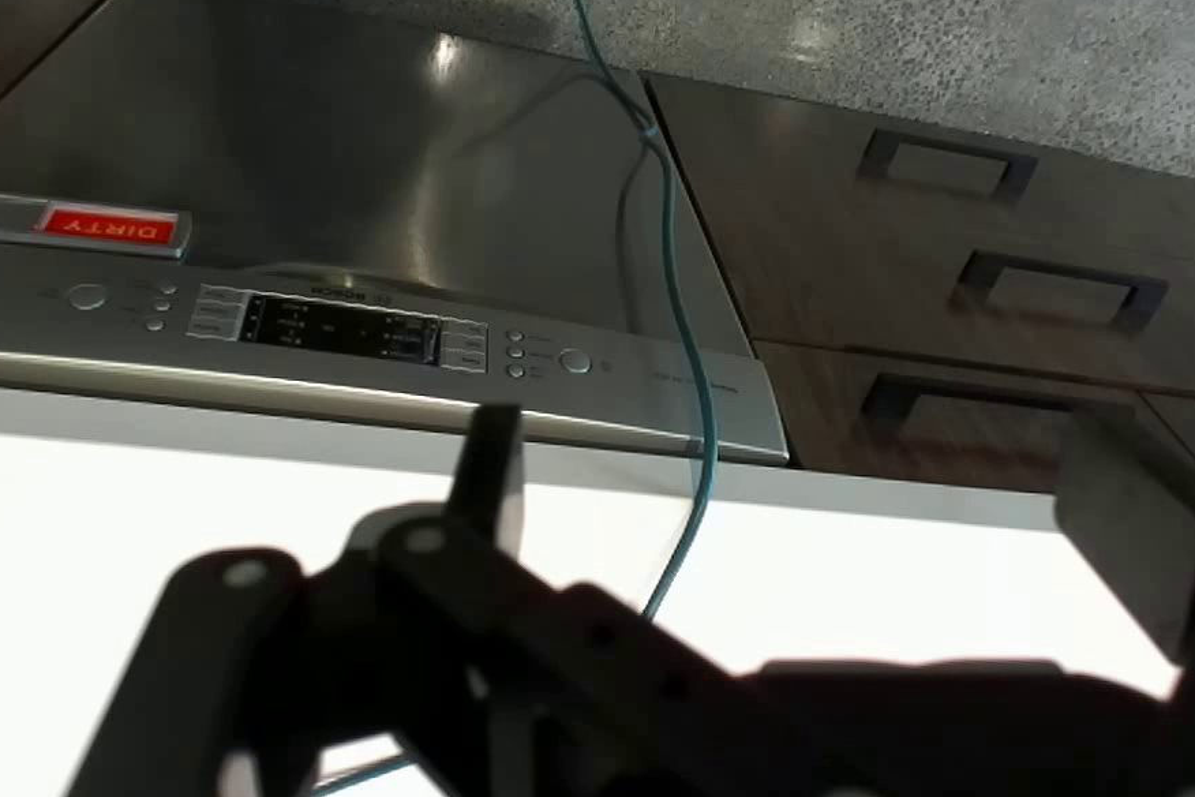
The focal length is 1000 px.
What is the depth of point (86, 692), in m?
0.63
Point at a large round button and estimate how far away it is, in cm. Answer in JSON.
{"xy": [86, 296], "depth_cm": 59.5}
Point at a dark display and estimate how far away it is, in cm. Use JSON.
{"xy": [293, 324], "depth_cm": 61.9}
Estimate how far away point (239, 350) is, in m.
0.59
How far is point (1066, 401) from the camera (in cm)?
78.6
